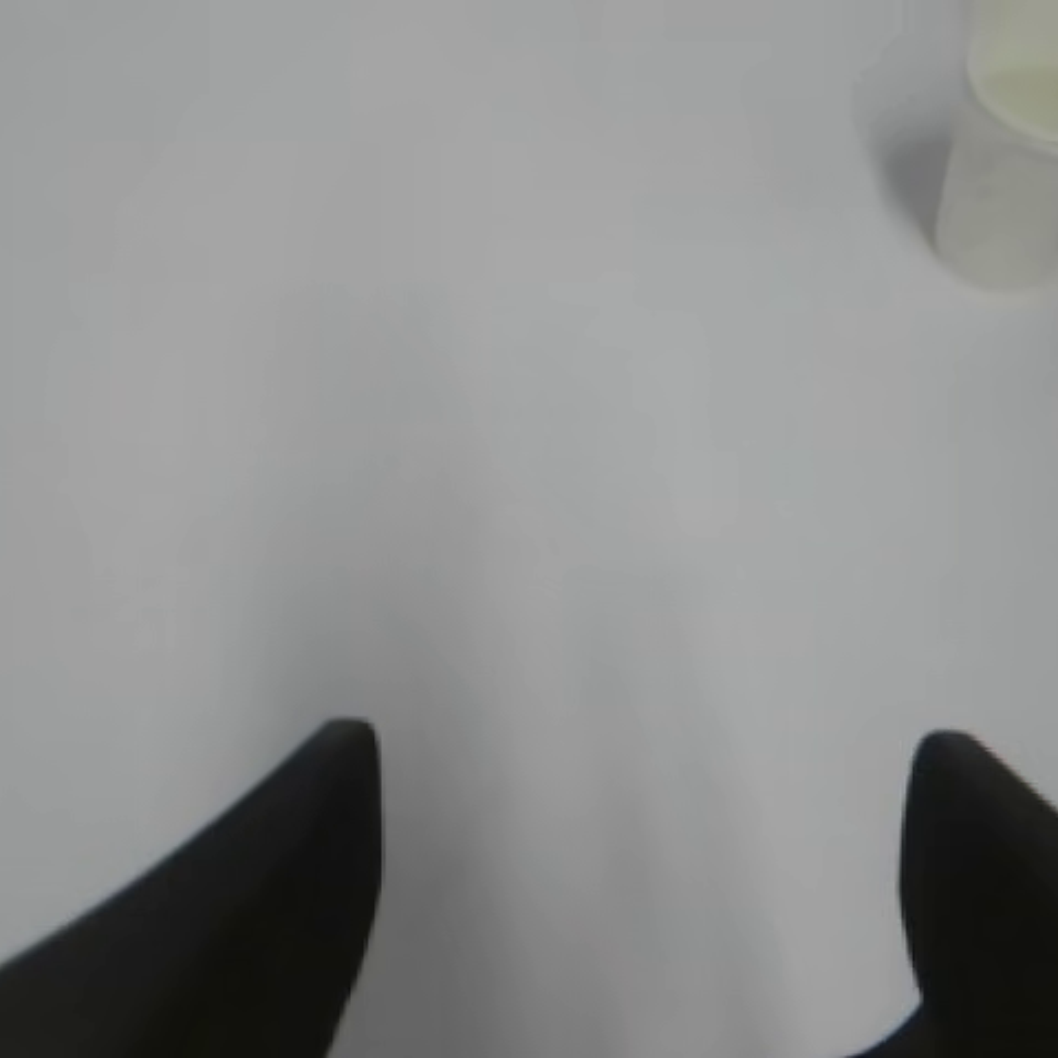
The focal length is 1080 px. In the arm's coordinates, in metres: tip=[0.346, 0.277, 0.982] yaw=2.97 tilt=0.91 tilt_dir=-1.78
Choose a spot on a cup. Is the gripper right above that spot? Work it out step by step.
Cup: at (1048, 137)
Where the gripper would land: (601, 1020)
Error right in the image ≈ 0.143 m
Error up in the image ≈ 0.269 m
Image right, in the arm's axes = (cos(yaw), sin(yaw)) = (cos(2.97), sin(2.97)) = (-0.985, 0.171)
Image up, in the arm's axes = (-sin(yaw), cos(yaw)) = (-0.171, -0.985)
Move = error right · image right + error up · image up = 0.143 · (-0.985, 0.171) + 0.269 · (-0.171, -0.985) = (-0.187, -0.241) m
Target = tip + move = (0.346, 0.277) + (-0.187, -0.241) = (0.159, 0.036) m
Length of the move = √((-0.187)² + (-0.241)²) = 0.305 m
Lined up (within 0.02 m)? 0.305 ≥ 0.02, so no
